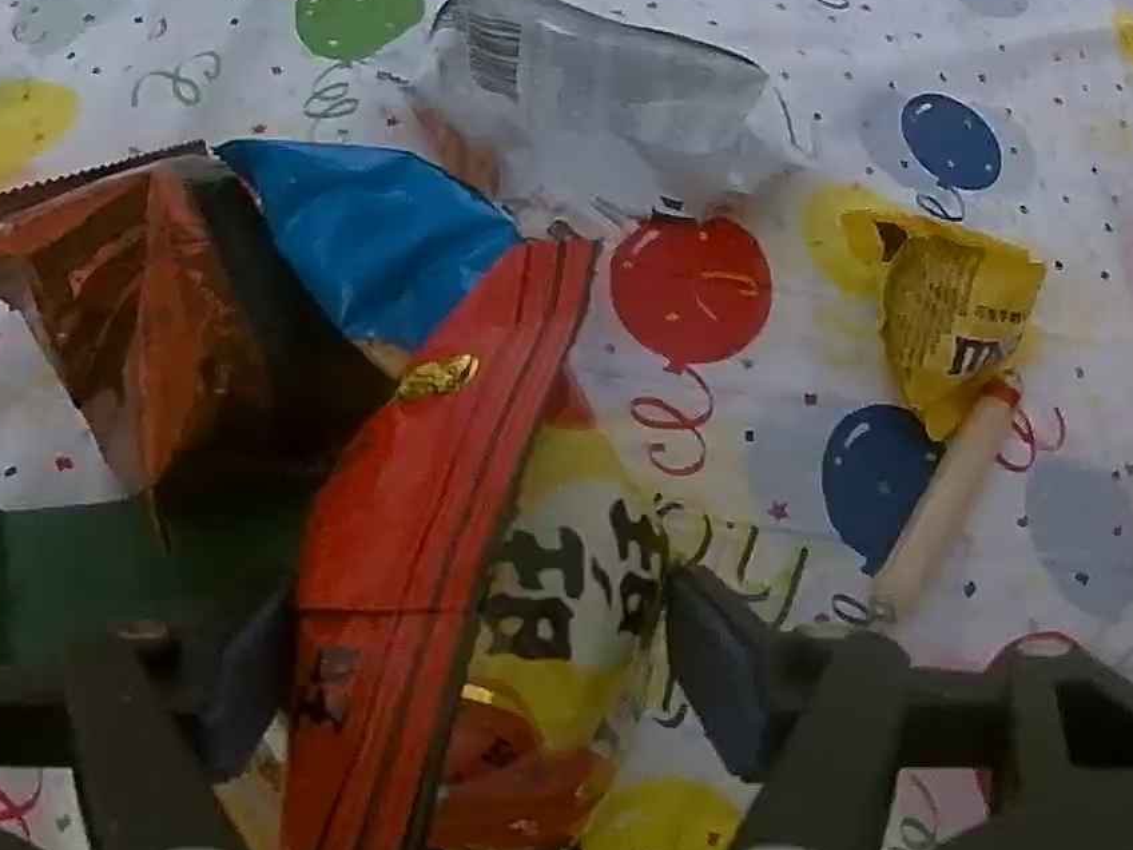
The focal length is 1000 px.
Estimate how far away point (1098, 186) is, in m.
0.299
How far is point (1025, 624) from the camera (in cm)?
21.0
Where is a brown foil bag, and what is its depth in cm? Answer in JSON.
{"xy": [152, 316], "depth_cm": 18.0}
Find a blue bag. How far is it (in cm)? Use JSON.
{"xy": [368, 235], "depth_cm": 19.8}
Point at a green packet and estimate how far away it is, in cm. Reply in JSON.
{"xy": [72, 567], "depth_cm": 19.3}
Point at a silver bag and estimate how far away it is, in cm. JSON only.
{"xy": [605, 86], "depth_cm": 26.5}
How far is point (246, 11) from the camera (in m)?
0.309
